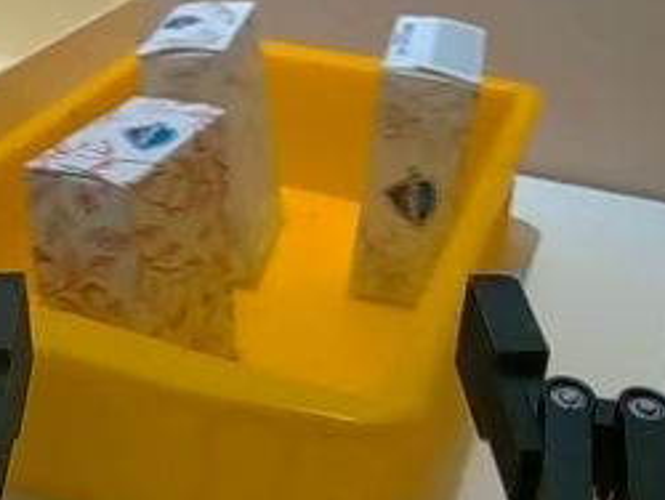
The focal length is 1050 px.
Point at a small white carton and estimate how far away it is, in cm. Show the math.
Pixel: (434, 59)
Endpoints: (398, 300), (441, 19)
Span in the image = √((441 − 398)² + (300 − 19)²) = 284 px
Physical span ≈ 11.0 cm
Distance from the camera = focal length × physical span / span in the image = 1050 × 11.0 / 284 = 40.7 cm
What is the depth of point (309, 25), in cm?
55.3
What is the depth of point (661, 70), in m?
0.481
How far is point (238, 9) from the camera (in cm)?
42.4
